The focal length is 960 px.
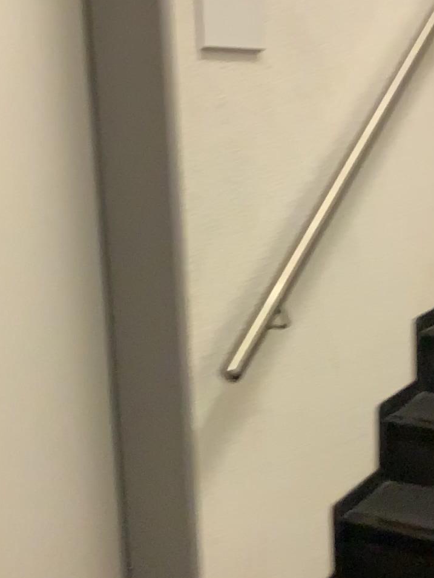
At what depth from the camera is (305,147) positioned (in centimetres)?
206

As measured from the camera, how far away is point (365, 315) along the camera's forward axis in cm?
241

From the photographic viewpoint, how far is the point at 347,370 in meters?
2.33

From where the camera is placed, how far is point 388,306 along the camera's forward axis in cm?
254

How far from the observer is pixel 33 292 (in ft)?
5.16

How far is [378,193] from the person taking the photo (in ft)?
7.92

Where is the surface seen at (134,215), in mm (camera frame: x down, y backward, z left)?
(-121, -1604, 138)

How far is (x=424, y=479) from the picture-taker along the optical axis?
7.92 feet

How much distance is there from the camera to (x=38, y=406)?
62.7 inches

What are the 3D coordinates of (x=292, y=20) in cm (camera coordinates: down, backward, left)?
(-55, -198, -16)

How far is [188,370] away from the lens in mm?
1719

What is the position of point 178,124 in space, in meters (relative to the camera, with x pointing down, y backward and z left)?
(-0.28, -1.63, 0.06)
